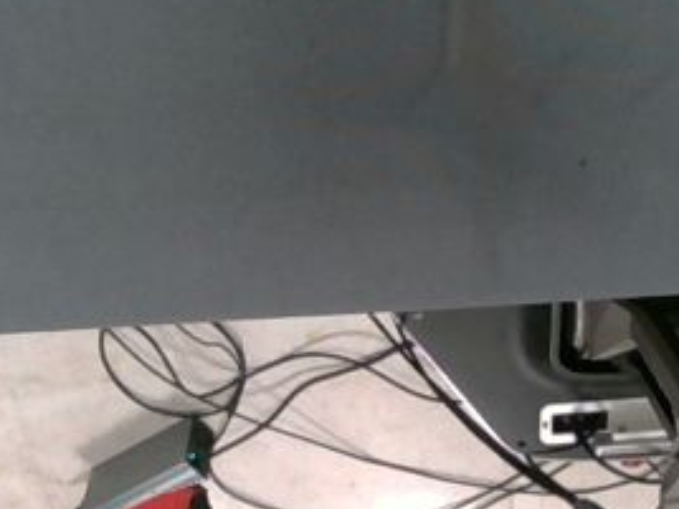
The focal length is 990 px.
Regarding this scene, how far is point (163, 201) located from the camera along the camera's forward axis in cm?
24.0

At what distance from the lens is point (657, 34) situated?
0.22m

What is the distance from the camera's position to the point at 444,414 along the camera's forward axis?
1465mm

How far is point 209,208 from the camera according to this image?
9.49 inches

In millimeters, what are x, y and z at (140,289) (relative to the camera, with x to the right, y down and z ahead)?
(-50, 9, 254)

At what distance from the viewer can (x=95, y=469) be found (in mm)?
1535

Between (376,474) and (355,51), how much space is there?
4.528ft

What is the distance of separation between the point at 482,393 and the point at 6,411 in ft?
2.61

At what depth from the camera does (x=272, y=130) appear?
0.752 feet

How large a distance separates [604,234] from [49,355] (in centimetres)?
127.2

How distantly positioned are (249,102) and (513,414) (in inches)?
33.52

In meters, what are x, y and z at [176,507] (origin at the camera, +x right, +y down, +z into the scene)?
(-0.015, 0.024, 0.091)

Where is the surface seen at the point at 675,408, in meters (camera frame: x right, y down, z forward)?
(0.241, 0.111, 0.691)

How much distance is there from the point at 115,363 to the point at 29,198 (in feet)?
3.99

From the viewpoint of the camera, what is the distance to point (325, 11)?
21.4 cm

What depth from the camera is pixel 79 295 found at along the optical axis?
0.835 feet

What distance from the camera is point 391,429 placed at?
1.49m

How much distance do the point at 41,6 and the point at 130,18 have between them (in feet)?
0.06
